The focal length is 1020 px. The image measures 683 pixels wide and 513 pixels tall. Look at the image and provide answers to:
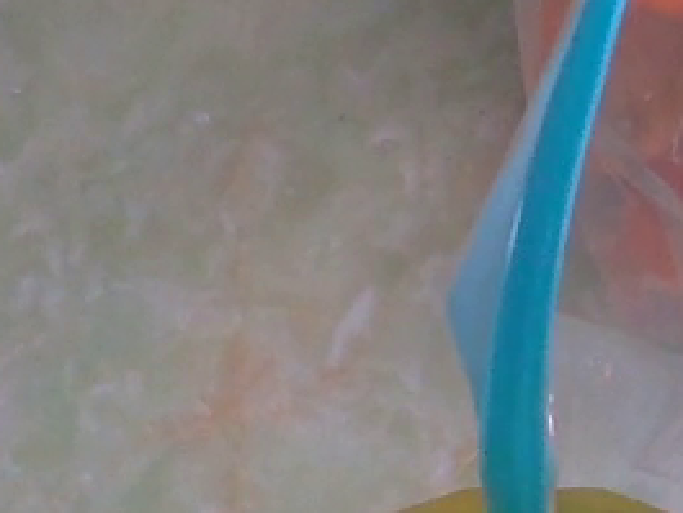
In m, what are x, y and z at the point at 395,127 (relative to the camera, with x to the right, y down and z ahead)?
(0.019, -0.044, 0.344)

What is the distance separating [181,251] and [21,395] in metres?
0.071

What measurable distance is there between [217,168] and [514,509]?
0.283 meters

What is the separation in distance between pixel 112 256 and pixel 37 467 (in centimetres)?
7.4

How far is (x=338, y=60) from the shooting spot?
346mm

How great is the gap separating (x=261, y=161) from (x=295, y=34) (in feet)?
0.146

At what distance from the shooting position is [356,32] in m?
0.345

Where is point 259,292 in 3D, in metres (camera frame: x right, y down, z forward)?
(-0.026, 0.011, 0.353)

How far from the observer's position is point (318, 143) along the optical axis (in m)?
0.348

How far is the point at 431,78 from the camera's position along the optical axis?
0.342 meters

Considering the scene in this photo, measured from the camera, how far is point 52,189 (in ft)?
1.188

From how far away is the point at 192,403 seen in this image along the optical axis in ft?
1.173

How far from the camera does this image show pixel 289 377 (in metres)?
0.352

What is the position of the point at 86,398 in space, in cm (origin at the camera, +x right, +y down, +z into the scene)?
(-8.3, 4.6, 36.3)

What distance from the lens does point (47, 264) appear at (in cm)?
36.3

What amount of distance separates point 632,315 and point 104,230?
0.588 ft

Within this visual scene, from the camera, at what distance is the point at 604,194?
0.320m
